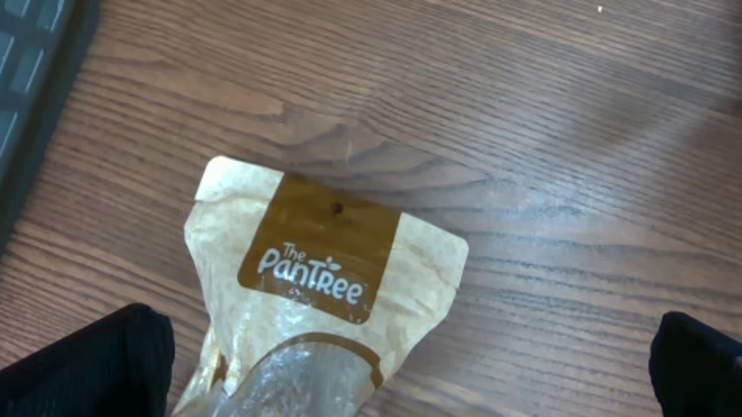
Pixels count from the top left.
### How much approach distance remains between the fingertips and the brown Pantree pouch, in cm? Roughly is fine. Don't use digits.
thirteen centimetres

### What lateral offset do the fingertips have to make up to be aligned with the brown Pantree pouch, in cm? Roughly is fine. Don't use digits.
left by four centimetres

